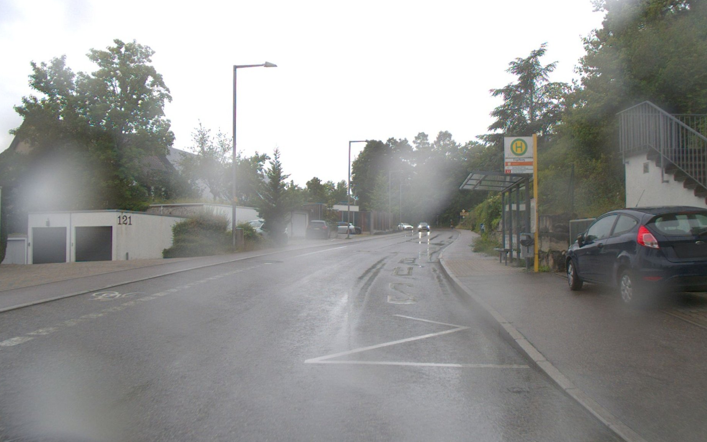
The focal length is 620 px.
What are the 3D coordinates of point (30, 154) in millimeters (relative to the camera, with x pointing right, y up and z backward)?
(-19782, 3871, -38002)

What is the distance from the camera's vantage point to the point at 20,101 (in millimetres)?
37710

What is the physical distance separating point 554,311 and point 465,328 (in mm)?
1448

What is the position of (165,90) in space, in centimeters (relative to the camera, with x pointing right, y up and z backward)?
(-1154, 762, -3791)

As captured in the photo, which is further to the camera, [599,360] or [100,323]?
[100,323]

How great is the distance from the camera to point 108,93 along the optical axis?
39065mm

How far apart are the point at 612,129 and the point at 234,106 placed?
55.5ft

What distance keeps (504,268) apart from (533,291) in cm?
519

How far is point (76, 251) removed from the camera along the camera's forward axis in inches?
1208

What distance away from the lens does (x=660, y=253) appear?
888 centimetres

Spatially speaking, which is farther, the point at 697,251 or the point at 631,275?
the point at 631,275

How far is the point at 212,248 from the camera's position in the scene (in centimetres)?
2576

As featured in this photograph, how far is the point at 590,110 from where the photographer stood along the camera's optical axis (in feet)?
58.3

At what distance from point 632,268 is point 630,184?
16.4ft

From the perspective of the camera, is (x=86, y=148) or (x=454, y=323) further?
(x=86, y=148)

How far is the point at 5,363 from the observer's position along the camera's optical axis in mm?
6326

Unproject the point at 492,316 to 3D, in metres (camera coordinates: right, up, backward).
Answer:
(2.11, -1.37, -9.36)

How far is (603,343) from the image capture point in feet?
23.5

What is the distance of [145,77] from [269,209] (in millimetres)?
10873

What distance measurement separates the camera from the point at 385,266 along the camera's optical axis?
20.9 meters

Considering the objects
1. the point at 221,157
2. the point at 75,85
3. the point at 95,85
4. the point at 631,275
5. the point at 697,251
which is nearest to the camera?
the point at 697,251

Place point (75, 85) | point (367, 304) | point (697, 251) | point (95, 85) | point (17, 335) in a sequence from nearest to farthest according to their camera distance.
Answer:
1. point (17, 335)
2. point (697, 251)
3. point (367, 304)
4. point (95, 85)
5. point (75, 85)

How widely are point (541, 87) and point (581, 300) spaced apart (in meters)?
48.7
